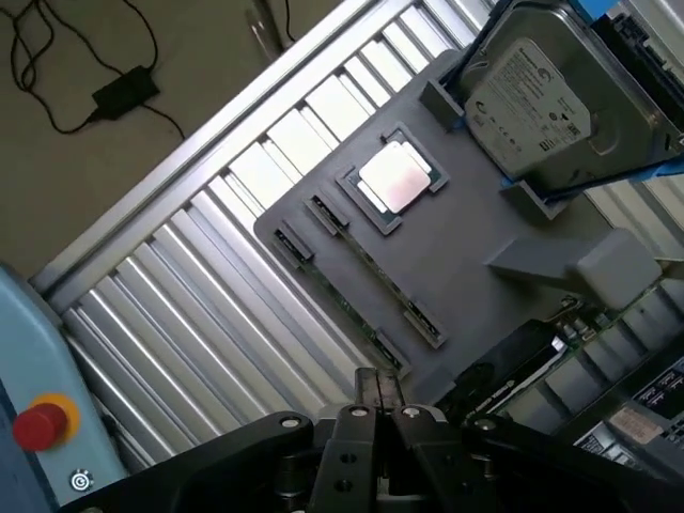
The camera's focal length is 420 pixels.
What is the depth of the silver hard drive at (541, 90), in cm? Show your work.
Actual size ~ 9.8 cm
Edge pixels: (491, 30), (612, 175)
Size in pixels = sqrt((612 - 491)**2 + (175 - 30)**2) = 189 px
Distance from the camera = focal length * actual size / size in pixels = 420 * 9.8 / 189 = 21.8 cm
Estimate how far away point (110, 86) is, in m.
1.128
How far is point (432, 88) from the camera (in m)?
0.284
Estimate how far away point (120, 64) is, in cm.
113.4
